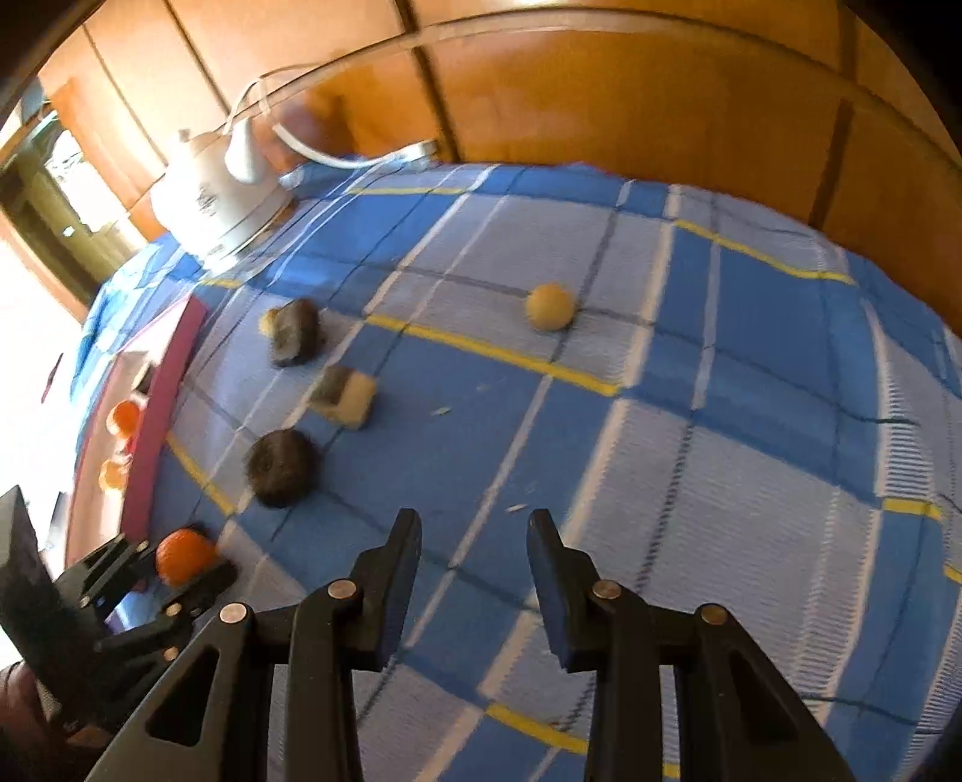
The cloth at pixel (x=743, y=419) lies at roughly 14.6 cm from the camera.
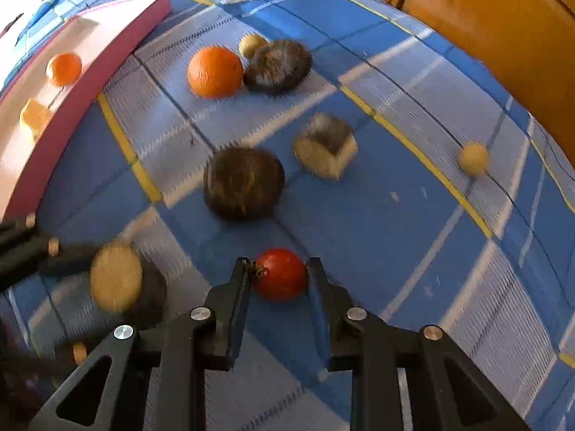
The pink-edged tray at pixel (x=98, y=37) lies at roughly 22.0 cm from the camera.
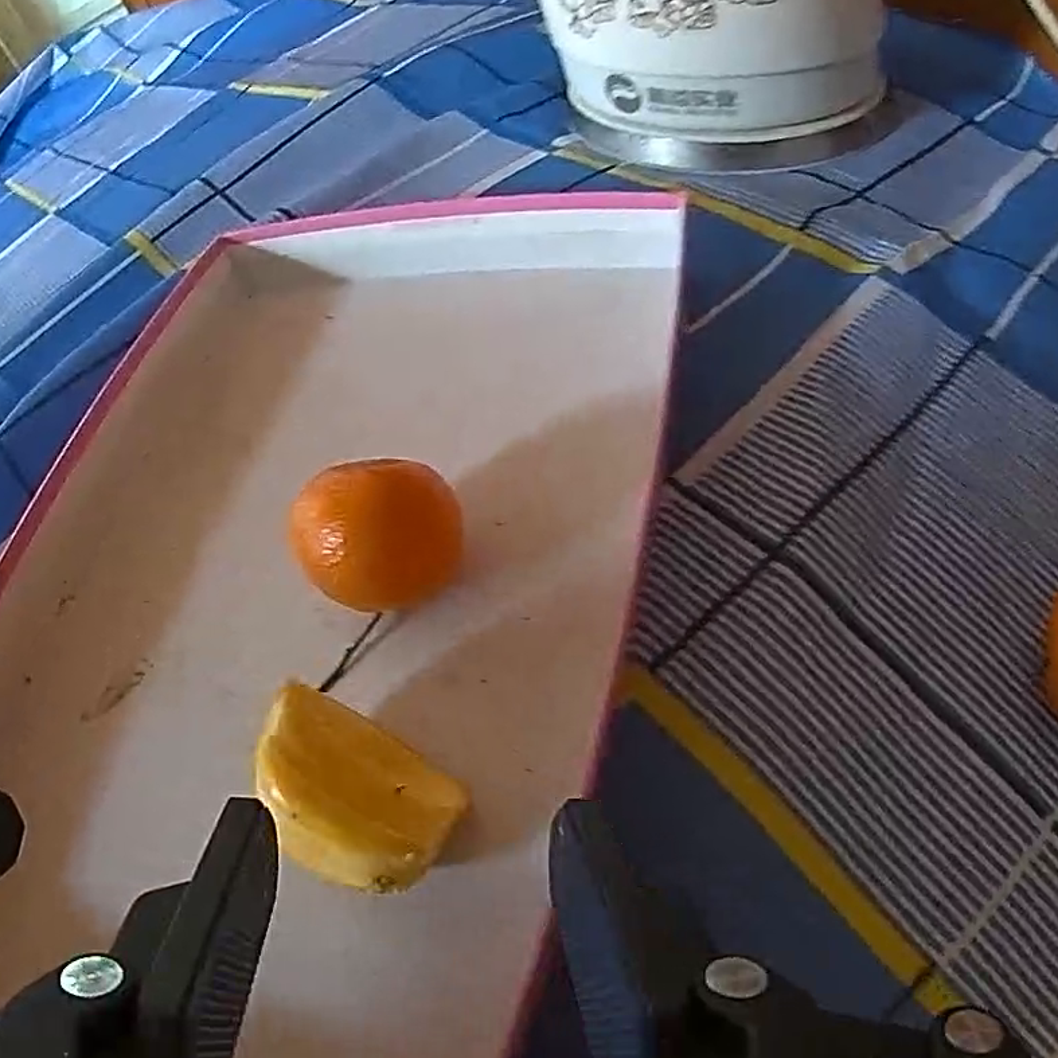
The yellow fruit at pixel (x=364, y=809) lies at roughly 16.0 cm from the camera.
